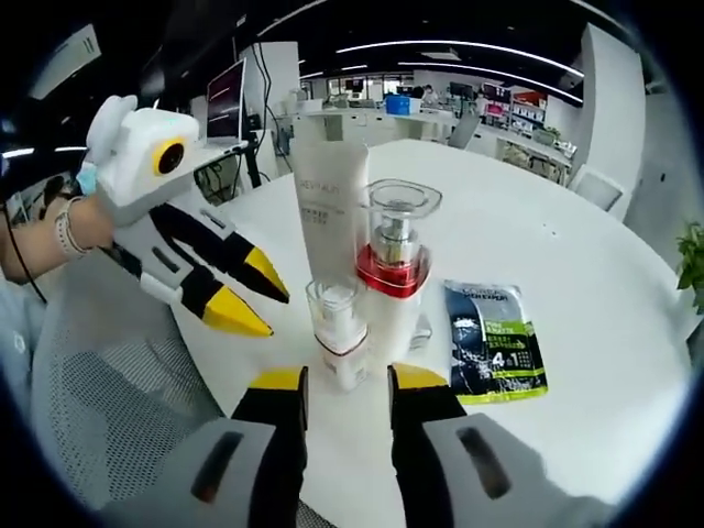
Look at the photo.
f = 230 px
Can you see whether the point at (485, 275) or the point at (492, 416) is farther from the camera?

The point at (485, 275).

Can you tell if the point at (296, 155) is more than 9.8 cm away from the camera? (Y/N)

Y.

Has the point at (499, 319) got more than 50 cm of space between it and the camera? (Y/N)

N.

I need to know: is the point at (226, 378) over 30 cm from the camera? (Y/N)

N.

